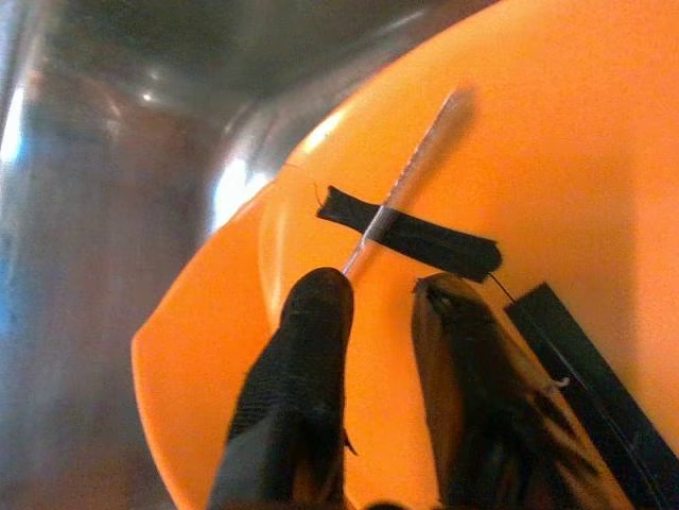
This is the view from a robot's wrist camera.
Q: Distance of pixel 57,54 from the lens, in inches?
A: 9.3 in
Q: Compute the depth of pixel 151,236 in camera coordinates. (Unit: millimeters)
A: 290 mm
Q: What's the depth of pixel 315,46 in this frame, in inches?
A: 9.7 in
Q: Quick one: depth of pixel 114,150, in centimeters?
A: 26.9 cm
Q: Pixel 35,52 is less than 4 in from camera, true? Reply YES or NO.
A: NO
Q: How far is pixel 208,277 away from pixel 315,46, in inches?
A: 5.7 in
